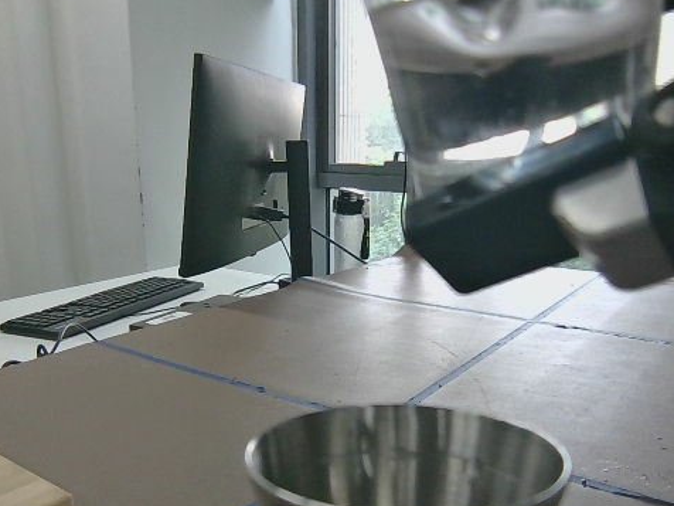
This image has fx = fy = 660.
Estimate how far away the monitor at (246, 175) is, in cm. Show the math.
True size: about 30.9 cm
Edge pixels: (241, 258), (254, 71)
Size in the image = sqrt((254 - 241)^2 + (258 - 71)^2) = 187 px
Distance from the camera = focal length * true size / size in the image = 660 * 30.9 / 187 = 109.1 cm
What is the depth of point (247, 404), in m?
0.609
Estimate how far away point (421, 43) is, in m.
0.172
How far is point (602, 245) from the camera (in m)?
0.153
